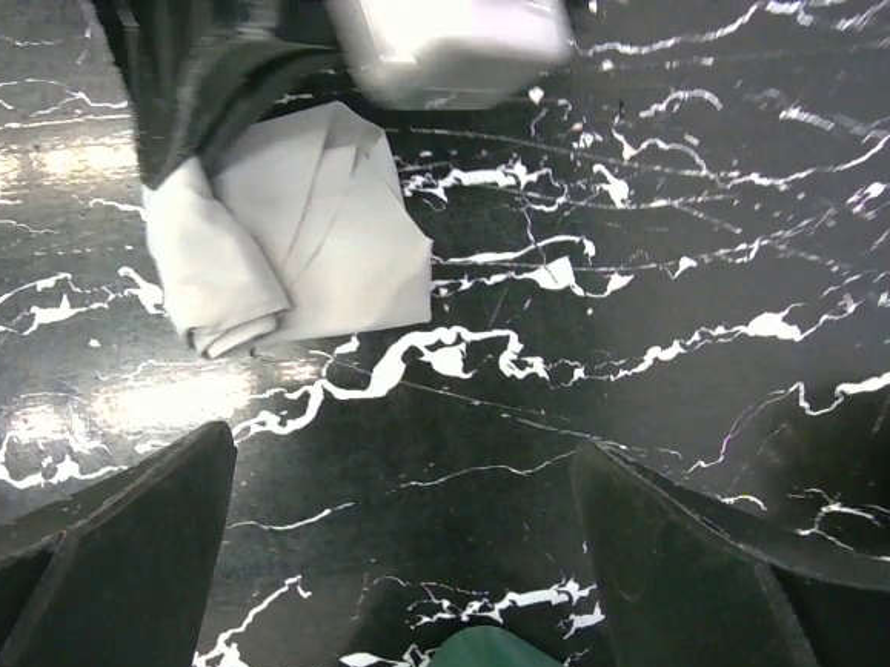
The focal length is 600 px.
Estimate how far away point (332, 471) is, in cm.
26.2
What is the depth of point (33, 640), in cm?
7.0
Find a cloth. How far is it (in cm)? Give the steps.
Position in the image: (300, 246)
Endpoints: (159, 272), (403, 205)
Span in pixels = sqrt((403 - 159)^2 + (272 - 205)^2) = 253 px
True span: about 10.2 cm
Depth = focal length * true span / span in pixels = 600 * 10.2 / 253 = 24.2 cm
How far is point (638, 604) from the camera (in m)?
0.107
